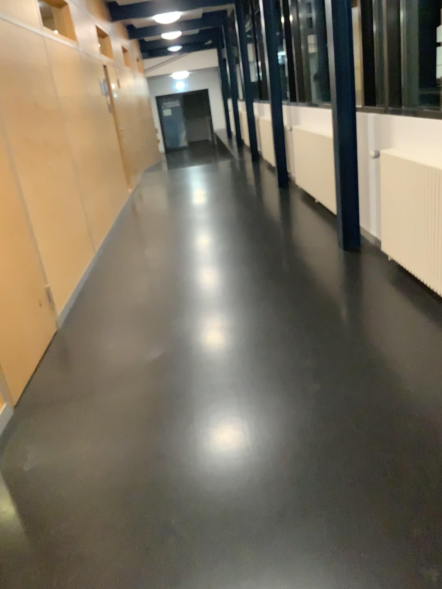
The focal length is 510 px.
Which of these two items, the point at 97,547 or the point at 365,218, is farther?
the point at 365,218

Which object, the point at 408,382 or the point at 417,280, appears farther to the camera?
the point at 417,280

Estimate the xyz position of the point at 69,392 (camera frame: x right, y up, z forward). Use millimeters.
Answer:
(-816, -526, 2754)

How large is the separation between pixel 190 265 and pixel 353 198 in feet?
4.85

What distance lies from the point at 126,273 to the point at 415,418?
3003 millimetres

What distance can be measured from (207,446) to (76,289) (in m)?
2.51

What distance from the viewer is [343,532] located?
1677mm

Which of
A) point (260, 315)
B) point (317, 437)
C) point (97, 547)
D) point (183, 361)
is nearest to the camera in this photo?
point (97, 547)

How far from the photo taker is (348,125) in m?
4.03

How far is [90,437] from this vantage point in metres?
2.35

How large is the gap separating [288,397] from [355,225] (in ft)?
7.43

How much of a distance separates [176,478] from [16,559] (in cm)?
62

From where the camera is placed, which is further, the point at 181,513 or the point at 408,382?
the point at 408,382

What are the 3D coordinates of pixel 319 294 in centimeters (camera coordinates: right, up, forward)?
(69, 0, 355)

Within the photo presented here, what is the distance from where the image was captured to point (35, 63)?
4.09m

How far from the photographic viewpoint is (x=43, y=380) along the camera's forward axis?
2922 mm

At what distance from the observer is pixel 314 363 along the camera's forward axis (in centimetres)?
269

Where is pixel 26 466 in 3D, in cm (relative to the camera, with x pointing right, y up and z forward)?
(-84, -74, 221)

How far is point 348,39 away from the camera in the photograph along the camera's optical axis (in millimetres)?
3804

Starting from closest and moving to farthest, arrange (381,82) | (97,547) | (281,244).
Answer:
(97,547) < (381,82) < (281,244)

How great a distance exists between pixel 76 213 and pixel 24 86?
120 cm

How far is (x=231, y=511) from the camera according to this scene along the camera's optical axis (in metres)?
1.82

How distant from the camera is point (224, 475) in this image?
6.56 ft
